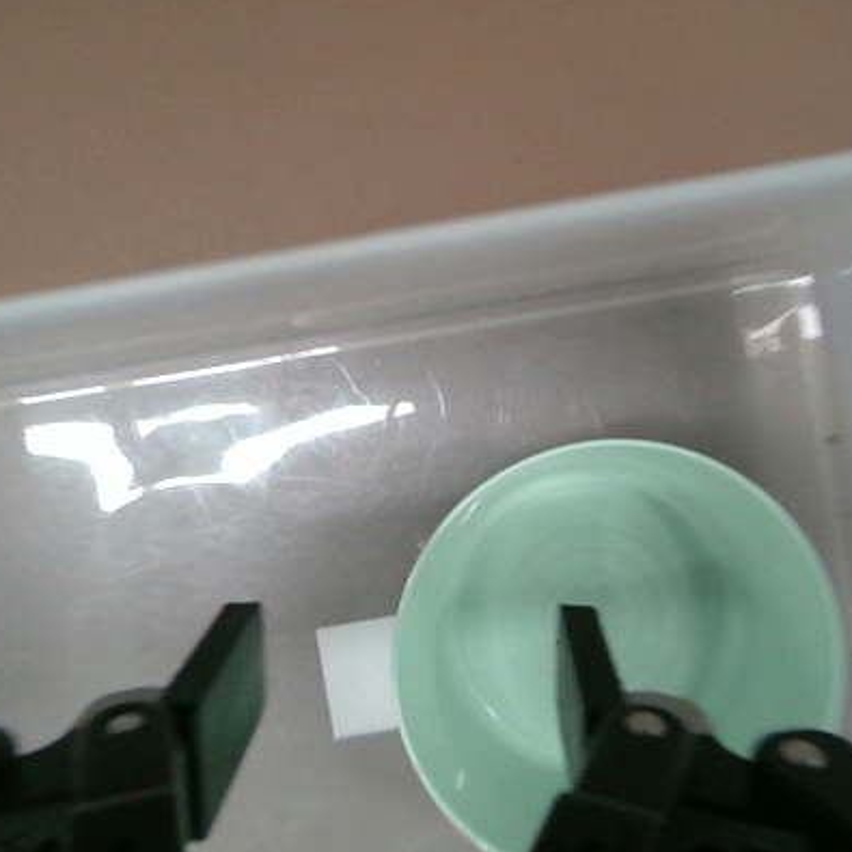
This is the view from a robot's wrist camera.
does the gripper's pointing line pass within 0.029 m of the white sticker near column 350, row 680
No.
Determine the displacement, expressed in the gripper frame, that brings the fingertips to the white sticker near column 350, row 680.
Left 0.024 m, then down 0.047 m, then forward 0.096 m.
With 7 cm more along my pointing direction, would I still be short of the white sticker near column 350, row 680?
Yes.
